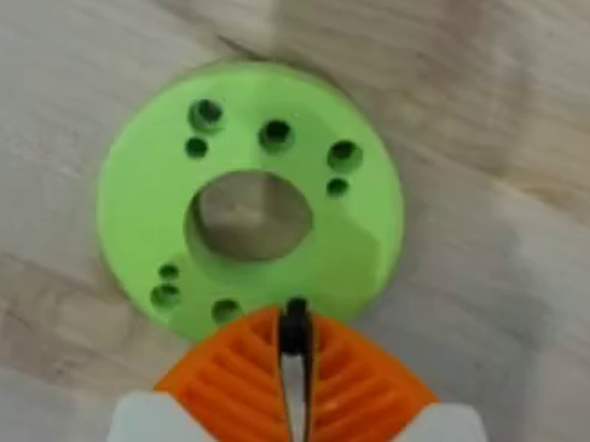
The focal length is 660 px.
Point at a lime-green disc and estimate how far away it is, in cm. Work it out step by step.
Pixel: (249, 116)
Edge pixels: (98, 216), (395, 176)
Size in pixels = sqrt((395 - 98)^2 + (216 - 176)^2) = 300 px
Real size: about 8.5 cm
Distance from the camera = focal length * real size / size in pixels = 660 * 8.5 / 300 = 18.7 cm
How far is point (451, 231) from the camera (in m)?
0.214
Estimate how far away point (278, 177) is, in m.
0.201
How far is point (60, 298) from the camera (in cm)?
22.4
